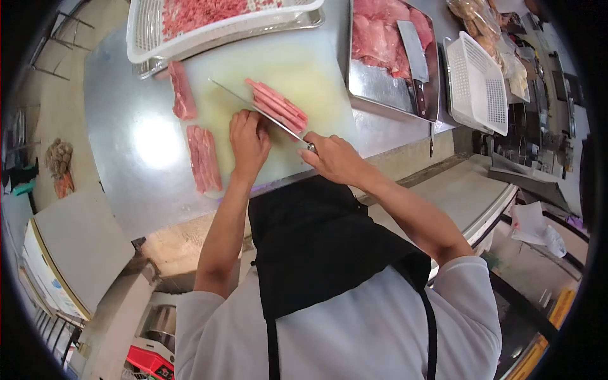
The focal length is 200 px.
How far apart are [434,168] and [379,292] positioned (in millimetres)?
1760

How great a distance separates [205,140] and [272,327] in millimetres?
357

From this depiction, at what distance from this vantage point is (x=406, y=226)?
0.979 ft

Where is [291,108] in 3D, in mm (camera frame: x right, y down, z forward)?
(-11, -157, 383)

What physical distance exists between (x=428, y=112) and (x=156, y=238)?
190.4 centimetres

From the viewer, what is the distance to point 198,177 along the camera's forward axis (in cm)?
37.5

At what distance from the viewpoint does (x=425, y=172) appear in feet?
4.71

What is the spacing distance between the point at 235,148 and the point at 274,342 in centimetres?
32.8

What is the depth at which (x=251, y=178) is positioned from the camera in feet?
1.23

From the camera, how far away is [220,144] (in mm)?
401

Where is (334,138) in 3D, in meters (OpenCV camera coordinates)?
(0.066, -0.081, 0.338)

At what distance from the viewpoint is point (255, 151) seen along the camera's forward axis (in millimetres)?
363

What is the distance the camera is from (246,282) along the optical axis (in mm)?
252

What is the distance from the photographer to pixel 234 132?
35.4 centimetres

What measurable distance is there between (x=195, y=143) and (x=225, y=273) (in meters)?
0.27

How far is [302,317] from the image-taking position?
164 mm

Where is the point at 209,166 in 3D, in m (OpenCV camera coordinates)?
(-0.185, -0.037, 0.379)
